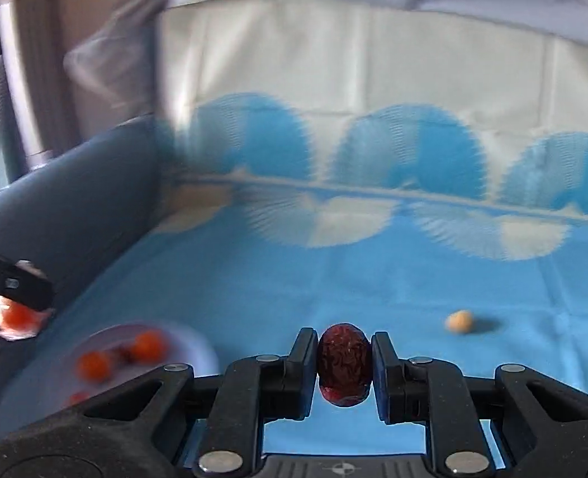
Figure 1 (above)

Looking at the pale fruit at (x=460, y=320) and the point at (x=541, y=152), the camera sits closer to the pale fruit at (x=460, y=320).
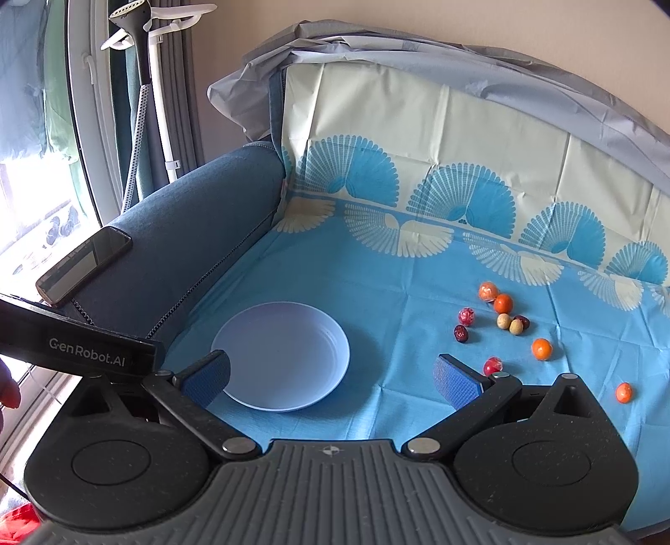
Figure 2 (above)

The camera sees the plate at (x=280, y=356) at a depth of 44.3 centimetres.
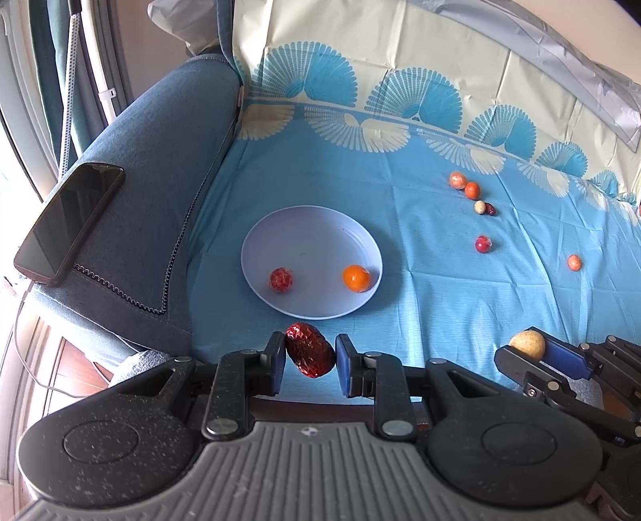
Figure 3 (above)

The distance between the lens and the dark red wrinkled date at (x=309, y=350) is 13.3 centimetres.
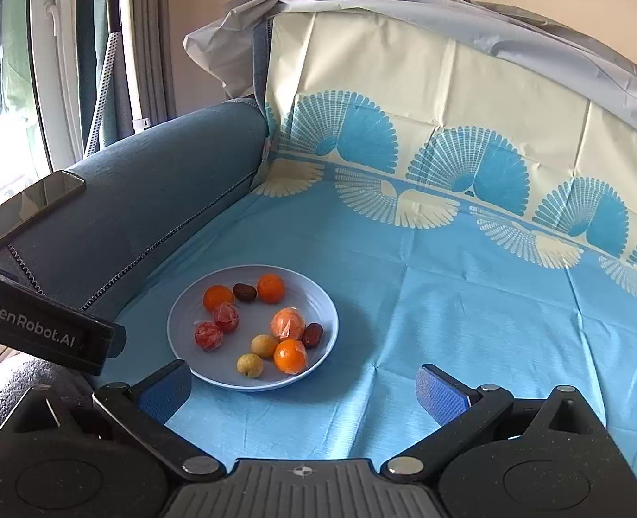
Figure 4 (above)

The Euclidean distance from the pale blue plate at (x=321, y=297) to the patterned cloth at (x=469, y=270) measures 27.1 centimetres.
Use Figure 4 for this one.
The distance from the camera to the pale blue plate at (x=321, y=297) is 43.2 centimetres.
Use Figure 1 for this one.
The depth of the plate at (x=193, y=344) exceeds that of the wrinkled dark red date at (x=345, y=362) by 32.4 centimetres.
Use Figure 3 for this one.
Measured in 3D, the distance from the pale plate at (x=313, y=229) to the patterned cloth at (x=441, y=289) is 22.3 centimetres.
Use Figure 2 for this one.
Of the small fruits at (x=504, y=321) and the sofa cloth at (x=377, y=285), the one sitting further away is the sofa cloth.
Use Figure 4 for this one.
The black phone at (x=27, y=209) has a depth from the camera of 30.3 centimetres.
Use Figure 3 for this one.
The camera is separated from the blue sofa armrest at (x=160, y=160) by 35.3 centimetres.
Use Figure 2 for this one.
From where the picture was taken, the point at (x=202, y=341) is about 45.4 centimetres away.
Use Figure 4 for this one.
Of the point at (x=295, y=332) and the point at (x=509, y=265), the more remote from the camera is the point at (x=509, y=265).
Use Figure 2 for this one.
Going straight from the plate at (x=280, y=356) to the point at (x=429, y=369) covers 21.9 centimetres.
